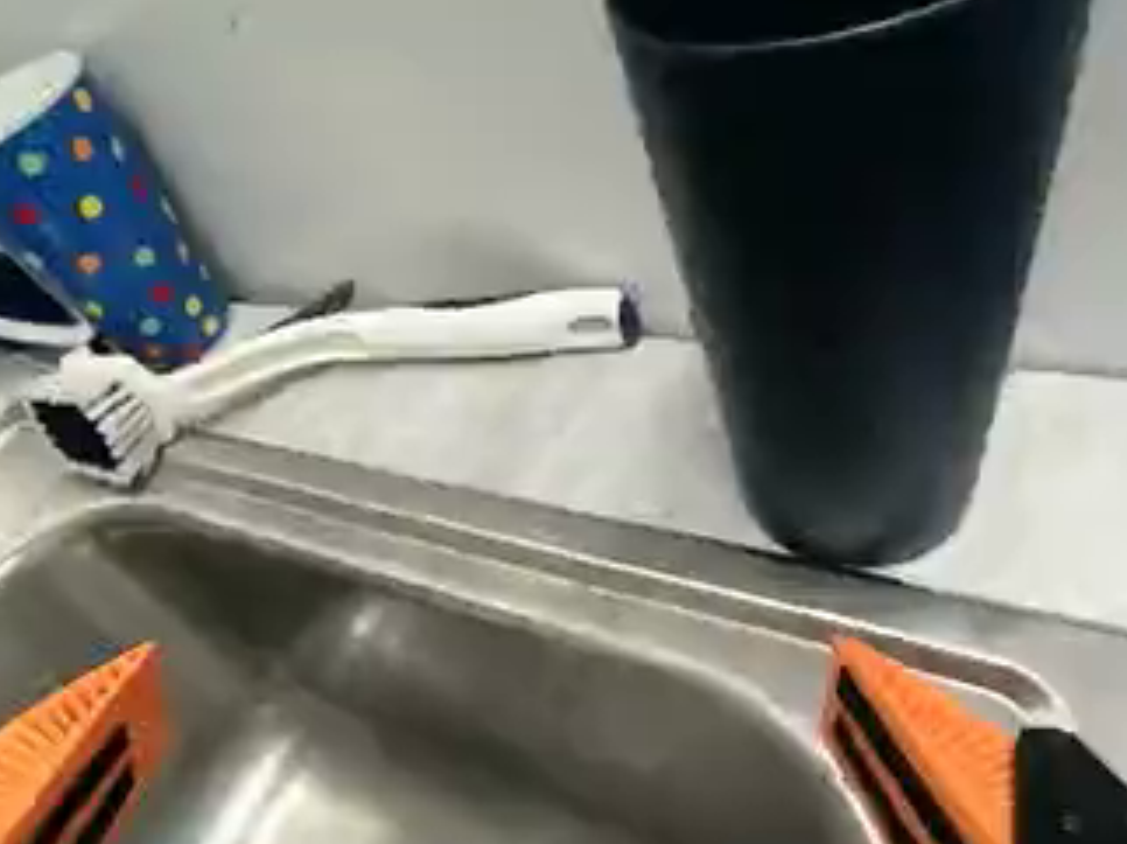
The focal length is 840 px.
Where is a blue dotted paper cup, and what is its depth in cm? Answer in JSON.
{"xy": [40, 159], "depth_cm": 35.9}
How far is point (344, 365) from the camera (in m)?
0.41
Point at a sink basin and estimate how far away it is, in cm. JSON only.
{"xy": [498, 782], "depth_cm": 43.3}
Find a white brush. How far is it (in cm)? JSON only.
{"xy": [110, 414], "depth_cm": 37.6}
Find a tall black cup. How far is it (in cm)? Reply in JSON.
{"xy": [848, 36], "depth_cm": 13.3}
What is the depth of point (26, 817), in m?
0.13
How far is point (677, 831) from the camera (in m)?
0.35
